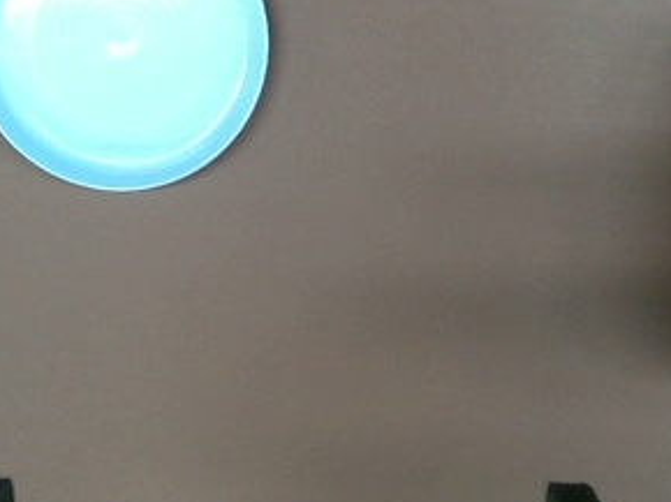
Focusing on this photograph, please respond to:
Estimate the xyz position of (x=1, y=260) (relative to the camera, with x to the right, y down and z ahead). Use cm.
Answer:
(-21.9, 0.5, 58.8)

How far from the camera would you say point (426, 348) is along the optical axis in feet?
2.023

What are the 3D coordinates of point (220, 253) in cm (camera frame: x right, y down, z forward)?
(-7.6, 0.1, 59.5)

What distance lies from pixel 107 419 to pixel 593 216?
0.356 meters

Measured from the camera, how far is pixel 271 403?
61.9 cm

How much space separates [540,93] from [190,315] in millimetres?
274

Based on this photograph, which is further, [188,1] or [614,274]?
[614,274]

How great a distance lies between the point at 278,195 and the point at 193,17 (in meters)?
0.126

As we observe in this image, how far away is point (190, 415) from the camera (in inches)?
24.31

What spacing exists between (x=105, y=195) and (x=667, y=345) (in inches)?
15.58

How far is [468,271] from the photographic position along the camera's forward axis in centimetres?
60.7

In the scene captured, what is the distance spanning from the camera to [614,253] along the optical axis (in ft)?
2.000

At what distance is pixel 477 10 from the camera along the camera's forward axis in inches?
22.48

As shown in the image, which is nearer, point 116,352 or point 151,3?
point 151,3

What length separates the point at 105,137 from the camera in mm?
569

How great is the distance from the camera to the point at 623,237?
608mm

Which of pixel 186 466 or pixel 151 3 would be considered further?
pixel 186 466

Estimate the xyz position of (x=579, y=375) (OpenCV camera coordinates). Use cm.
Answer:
(16.9, 8.6, 62.7)

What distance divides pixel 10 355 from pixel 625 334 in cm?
41.7

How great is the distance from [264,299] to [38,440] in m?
0.182

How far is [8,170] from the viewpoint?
576 mm
